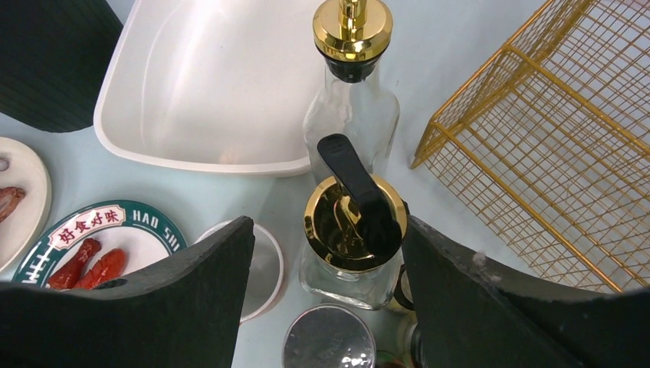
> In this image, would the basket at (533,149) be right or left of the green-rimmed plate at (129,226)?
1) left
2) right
2) right
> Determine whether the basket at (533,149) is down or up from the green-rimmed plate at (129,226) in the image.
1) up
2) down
1) up
